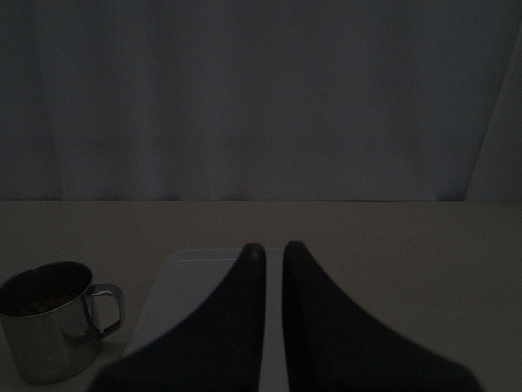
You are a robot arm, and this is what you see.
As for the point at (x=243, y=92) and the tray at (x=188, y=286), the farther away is the point at (x=243, y=92).
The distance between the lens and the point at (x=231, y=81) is 65.0cm.
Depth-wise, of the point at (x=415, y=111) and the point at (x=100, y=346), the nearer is the point at (x=100, y=346).
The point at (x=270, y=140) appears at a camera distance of 69.2cm.
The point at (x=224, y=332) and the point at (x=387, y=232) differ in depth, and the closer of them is the point at (x=224, y=332).
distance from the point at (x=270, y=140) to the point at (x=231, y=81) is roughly 11.8cm
